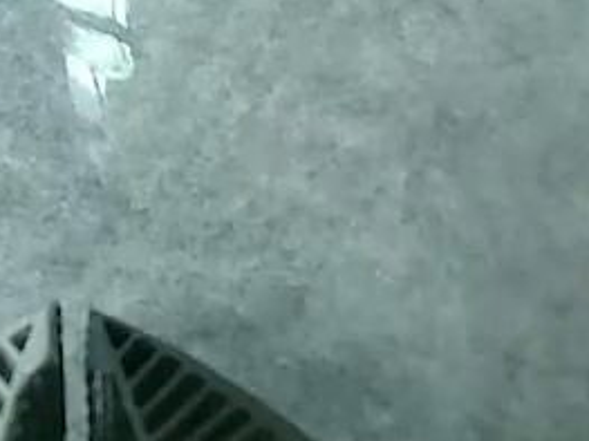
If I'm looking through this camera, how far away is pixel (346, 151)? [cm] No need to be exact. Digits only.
17
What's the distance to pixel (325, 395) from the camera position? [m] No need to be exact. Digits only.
0.16
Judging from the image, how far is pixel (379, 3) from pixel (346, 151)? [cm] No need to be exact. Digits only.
3
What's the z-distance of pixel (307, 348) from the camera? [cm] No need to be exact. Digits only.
16
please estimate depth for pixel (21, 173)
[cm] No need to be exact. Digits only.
16
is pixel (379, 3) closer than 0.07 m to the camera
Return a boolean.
false
